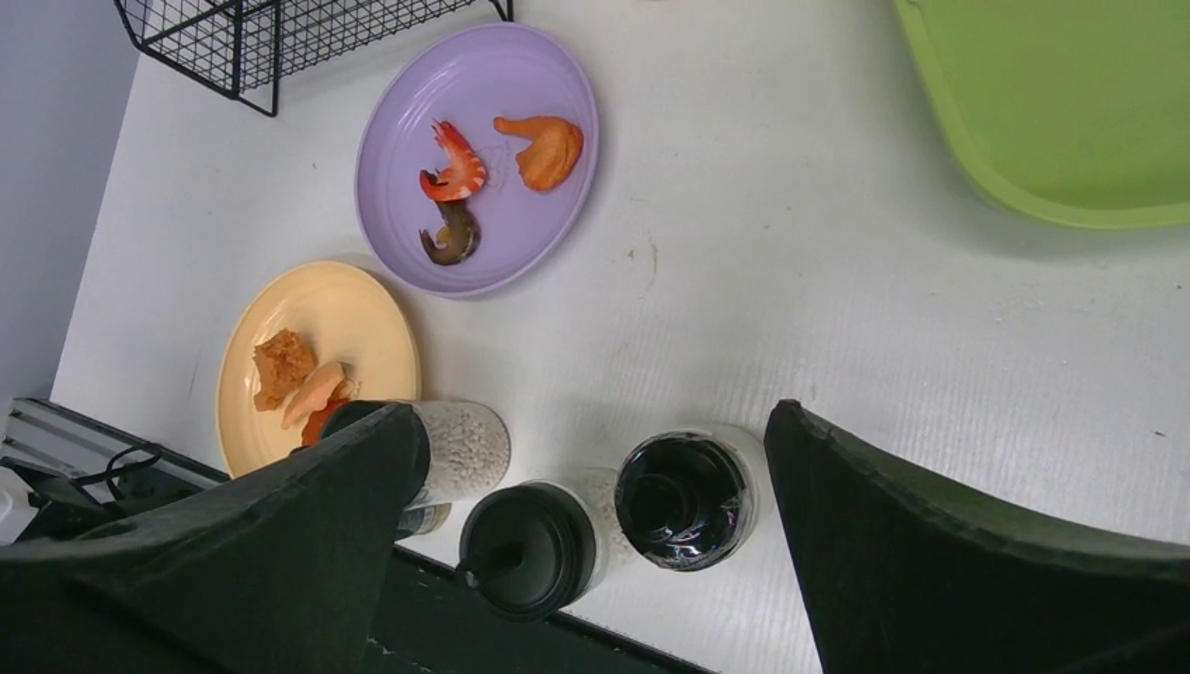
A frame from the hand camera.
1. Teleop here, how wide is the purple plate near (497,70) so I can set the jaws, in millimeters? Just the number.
195
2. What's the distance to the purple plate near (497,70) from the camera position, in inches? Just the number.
17
